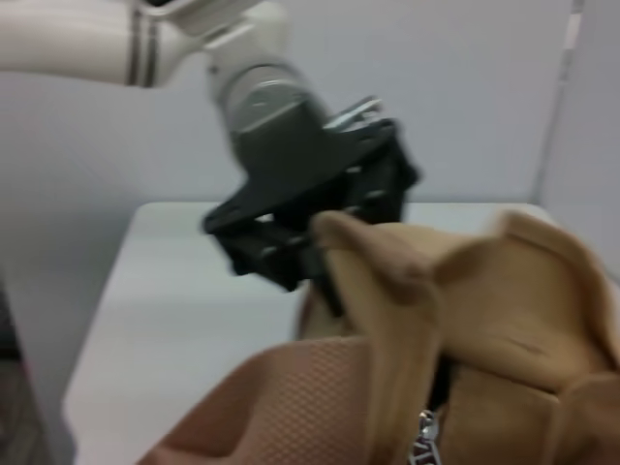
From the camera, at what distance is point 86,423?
0.485 meters

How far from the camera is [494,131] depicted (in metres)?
0.856

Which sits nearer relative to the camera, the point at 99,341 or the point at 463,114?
the point at 99,341

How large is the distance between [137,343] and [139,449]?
13.1 centimetres

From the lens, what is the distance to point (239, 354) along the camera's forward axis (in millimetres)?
570

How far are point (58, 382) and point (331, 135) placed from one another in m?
0.890

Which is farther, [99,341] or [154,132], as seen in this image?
[154,132]

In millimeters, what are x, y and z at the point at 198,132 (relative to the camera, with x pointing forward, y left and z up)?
(794, 160, 137)

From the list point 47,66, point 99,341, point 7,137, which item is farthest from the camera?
point 7,137

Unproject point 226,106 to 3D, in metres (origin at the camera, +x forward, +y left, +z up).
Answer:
(0.307, 0.047, 0.067)

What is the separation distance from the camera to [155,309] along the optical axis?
623 millimetres

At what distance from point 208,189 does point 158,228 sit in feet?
0.332

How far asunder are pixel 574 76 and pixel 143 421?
0.690m

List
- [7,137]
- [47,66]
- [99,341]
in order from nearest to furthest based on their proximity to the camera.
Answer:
1. [47,66]
2. [99,341]
3. [7,137]

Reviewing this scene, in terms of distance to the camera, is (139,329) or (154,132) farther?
(154,132)

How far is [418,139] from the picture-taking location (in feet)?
2.786

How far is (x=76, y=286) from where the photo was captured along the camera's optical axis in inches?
35.14

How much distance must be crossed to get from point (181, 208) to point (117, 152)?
0.112 metres

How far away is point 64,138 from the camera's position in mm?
775

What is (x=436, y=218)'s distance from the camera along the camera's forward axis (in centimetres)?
84.2

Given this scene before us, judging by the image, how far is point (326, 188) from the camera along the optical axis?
0.254m

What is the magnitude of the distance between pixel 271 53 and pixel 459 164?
1.975 feet

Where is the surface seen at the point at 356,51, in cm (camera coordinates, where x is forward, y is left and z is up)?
(77.9, -5.2, 24.1)
